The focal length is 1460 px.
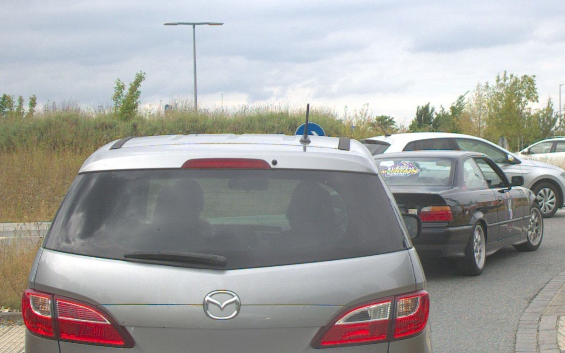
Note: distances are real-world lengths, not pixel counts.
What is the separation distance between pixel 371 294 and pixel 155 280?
33.0 inches

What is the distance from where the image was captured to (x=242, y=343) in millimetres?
5636

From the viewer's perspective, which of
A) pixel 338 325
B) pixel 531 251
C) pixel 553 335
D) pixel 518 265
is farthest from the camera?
pixel 531 251

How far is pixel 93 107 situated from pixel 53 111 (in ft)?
12.5

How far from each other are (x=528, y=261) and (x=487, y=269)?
1662 millimetres

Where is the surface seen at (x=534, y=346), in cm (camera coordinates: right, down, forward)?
(197, 132, 1139)

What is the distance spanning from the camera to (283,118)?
33992mm

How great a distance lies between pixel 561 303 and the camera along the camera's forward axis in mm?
13822

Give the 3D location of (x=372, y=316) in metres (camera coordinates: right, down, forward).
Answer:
(0.35, 0.53, 5.59)

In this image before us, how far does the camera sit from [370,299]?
18.4 feet

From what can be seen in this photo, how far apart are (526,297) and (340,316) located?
881 cm

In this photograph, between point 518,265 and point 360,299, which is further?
point 518,265

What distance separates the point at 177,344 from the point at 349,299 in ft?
2.26

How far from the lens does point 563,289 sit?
47.9 feet

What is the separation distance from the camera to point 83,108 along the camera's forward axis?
38.6 metres

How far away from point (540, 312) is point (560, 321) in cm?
57

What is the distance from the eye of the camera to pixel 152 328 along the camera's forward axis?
5573 mm

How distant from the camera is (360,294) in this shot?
5.65m

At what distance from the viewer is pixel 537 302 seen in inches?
545

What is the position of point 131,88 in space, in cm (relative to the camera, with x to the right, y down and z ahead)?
(-367, -213, 3544)

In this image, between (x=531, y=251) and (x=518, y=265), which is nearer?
(x=518, y=265)

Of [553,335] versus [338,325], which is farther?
[553,335]

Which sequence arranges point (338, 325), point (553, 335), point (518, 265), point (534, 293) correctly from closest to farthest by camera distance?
point (338, 325), point (553, 335), point (534, 293), point (518, 265)
